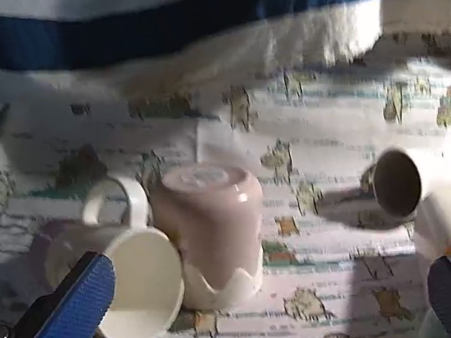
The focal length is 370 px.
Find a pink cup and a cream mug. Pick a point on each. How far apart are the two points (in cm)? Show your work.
Pink cup: pixel (210, 234), depth ~ 23.9 cm
Cream mug: pixel (125, 277), depth ~ 24.8 cm
Offset across the image ~ 7.7 cm
Depth offset = 24.8 - 23.9 = 0.9 cm
Total distance = sqrt(offset across the image**2 + depth offset**2) = sqrt(7.7**2 + 0.9**2) = 7.8 cm
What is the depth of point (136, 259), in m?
0.236
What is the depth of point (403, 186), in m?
0.418
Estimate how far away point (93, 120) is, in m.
0.420
